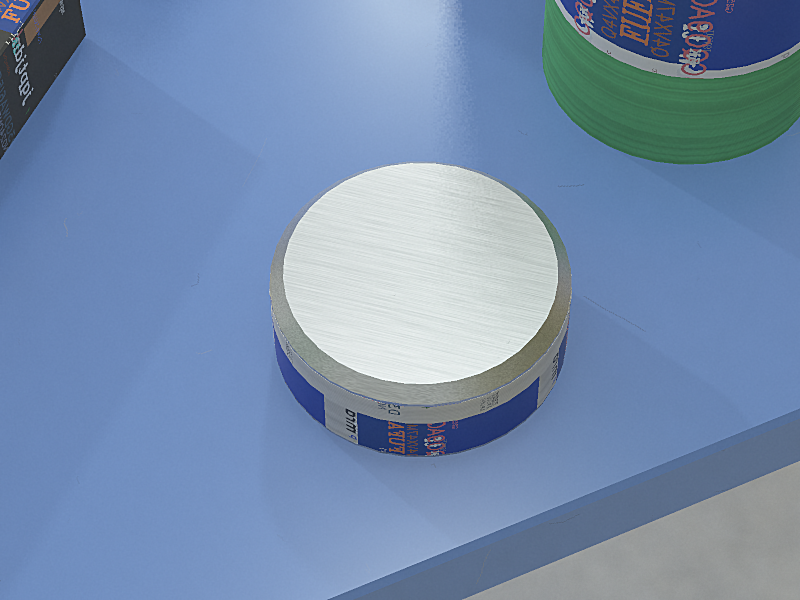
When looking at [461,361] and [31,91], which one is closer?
[461,361]

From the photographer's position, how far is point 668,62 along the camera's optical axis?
0.639 metres

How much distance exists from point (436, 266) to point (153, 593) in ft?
0.391

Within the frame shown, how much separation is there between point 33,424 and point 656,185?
20.3 cm

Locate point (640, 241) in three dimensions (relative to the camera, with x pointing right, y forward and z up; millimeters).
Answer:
(73, 658, 18)

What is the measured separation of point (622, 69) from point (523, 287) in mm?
85

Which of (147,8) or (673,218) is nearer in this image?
(673,218)

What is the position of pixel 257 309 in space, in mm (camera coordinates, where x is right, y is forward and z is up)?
(-42, 644, -3)

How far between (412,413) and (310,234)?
2.46 inches

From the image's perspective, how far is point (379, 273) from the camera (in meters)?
0.608

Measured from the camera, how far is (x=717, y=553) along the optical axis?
1.530 metres

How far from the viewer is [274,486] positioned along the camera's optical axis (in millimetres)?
608

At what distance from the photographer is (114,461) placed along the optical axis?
2.013 ft

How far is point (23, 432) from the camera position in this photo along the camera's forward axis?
61.9cm

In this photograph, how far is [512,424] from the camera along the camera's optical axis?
61.1 cm

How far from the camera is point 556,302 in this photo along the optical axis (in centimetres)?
60.3

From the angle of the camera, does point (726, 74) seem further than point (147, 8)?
No

